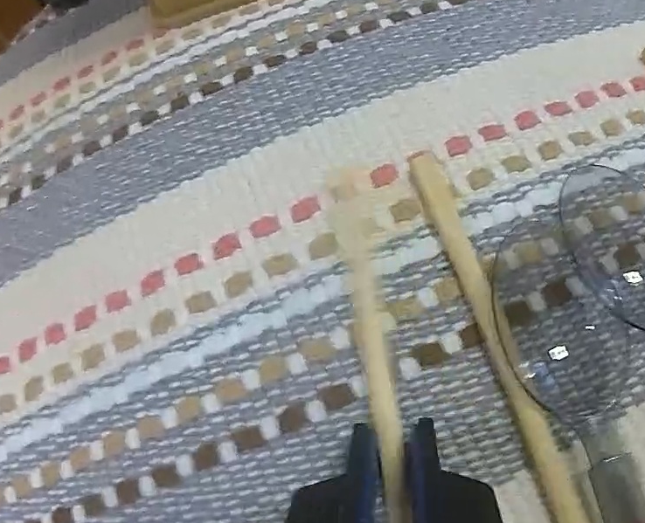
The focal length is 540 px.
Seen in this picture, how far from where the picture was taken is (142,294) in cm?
15.7

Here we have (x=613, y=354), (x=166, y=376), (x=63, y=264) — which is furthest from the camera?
(x=63, y=264)

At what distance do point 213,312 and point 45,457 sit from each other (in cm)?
7.0

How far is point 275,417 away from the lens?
13.3 centimetres

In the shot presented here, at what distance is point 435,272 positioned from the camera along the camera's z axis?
5.63 inches

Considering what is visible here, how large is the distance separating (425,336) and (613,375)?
0.051m

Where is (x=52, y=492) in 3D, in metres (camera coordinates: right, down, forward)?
(-0.082, 0.065, 0.134)

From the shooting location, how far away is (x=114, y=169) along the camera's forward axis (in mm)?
183

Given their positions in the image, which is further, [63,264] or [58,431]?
[63,264]

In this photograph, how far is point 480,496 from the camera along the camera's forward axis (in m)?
0.081

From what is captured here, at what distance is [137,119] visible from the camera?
193 mm

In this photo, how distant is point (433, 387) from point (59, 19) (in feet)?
0.874

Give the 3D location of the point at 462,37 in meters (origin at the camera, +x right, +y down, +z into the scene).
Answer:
(0.050, -0.085, 0.184)

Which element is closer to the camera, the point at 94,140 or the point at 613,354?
the point at 613,354

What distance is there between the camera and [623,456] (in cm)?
11.1

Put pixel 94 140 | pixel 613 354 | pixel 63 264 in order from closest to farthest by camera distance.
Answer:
pixel 613 354
pixel 63 264
pixel 94 140

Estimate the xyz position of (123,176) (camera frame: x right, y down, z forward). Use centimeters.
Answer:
(-7.1, -3.1, 18.1)

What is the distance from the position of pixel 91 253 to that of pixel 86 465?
0.069m

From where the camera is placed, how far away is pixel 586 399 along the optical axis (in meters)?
0.120

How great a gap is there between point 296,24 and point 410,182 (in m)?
0.094

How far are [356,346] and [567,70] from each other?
124mm

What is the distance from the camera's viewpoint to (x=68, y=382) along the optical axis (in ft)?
0.487

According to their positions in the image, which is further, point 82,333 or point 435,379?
point 82,333
